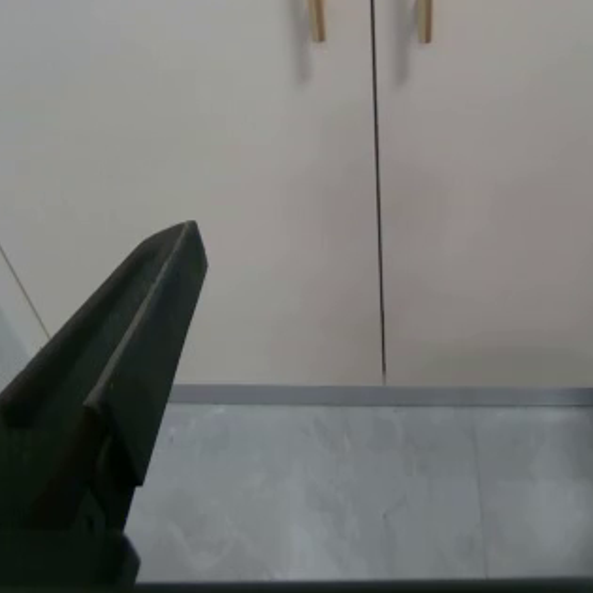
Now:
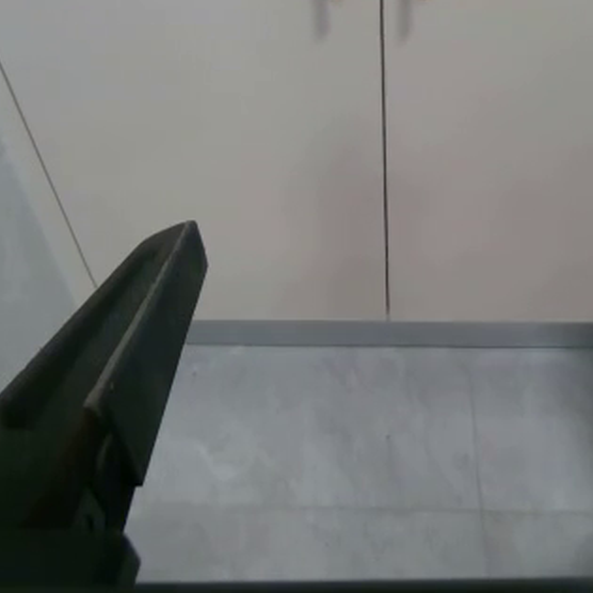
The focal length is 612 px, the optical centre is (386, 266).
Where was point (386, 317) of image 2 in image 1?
[383, 382]
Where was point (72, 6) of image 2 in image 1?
[5, 50]
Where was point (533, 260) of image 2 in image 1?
[548, 323]
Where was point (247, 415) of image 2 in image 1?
[228, 488]
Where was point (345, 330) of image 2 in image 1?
[337, 389]
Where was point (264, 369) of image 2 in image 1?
[248, 433]
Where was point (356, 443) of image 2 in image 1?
[349, 523]
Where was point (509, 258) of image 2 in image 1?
[521, 321]
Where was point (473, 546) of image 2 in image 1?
out of view
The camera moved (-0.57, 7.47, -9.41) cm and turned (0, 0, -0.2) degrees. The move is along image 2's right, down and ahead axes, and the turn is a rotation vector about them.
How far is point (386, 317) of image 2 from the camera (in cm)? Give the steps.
Match in image 1: (383, 382)
Lens distortion: small
Without the rotation = (383, 382) rotated by (0, 0, 0.2) degrees = (383, 382)
Disparity in y = 382 - 317 = 65 px
Pixels from centre = 382 - 266 = 116 px
Depth = (focal length * move down - pixels from centre * move ahead) / disparity = (612 * 7.47 - 116 * (-9.41)) / 65 = (4571.64 - (-1091.56)) / 65 = 5663.2 / 65 = 87.1 cm
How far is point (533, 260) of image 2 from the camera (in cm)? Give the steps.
Match in image 1: (548, 323)
Lens distortion: small
Without the rotation = (548, 323) rotated by (0, 0, 0.2) degrees = (548, 324)
Disparity in y = 324 - 260 = 64 px
Pixels from centre = 324 - 266 = 58 px
Depth = (focal length * move down - pixels from centre * move ahead) / disparity = (612 * 7.47 - 58 * (-9.41)) / 64 = (4571.64 - (-545.78)) / 64 = 5117.42 / 64 = 80.0 cm
